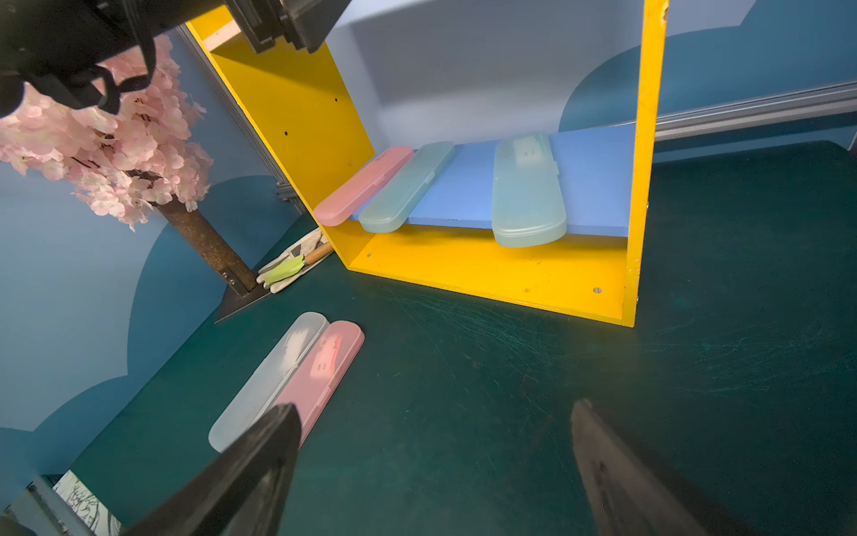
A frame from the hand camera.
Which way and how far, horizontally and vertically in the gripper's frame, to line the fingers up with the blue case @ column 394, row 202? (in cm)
5.9 to the left and 4.8 down
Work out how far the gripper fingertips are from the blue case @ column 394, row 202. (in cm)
36.9
